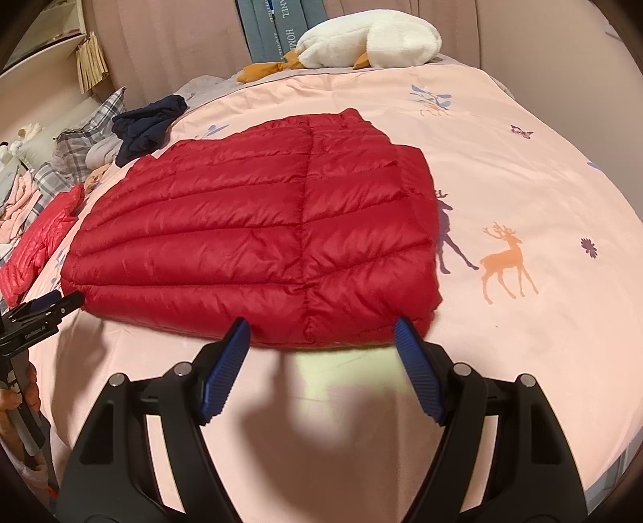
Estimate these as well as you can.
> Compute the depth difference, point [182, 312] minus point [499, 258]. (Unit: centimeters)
-2.4
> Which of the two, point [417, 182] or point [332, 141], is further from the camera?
point [332, 141]
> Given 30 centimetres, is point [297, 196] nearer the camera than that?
Yes.
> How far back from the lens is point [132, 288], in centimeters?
14.3
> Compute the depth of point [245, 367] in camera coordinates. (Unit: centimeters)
14.5
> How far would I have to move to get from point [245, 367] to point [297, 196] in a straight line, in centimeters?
11.6
